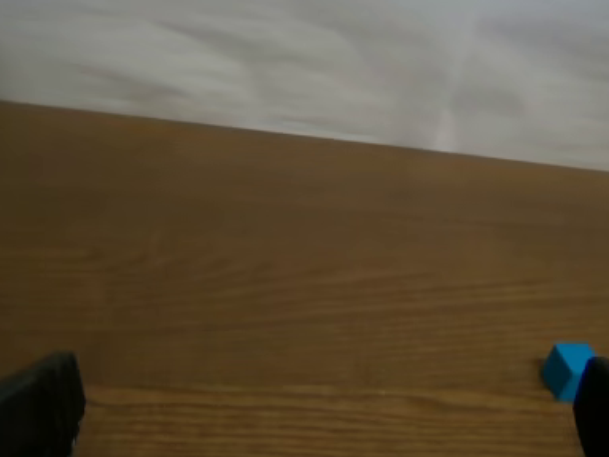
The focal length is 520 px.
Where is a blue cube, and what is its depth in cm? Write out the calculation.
Position in the image: (568, 357)
Edges: (553, 393), (576, 344)
Apparent size = sqrt((576 - 553)^2 + (393 - 344)^2) = 54 px
Physical size ≈ 3.7 cm
Depth = focal length * physical size / apparent size = 520 * 3.7 / 54 = 35.6 cm
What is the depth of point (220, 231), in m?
0.441
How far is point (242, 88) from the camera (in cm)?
61.3
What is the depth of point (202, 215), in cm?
45.5
